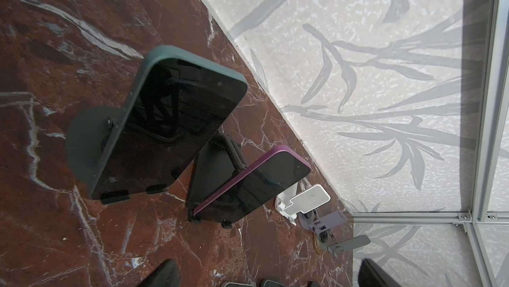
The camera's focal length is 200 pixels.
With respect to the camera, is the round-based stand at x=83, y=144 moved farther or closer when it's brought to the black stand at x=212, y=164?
farther
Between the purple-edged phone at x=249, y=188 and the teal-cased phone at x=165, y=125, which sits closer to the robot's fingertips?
teal-cased phone
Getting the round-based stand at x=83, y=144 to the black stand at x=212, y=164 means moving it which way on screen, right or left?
right
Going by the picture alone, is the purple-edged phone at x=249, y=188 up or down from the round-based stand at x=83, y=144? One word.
down
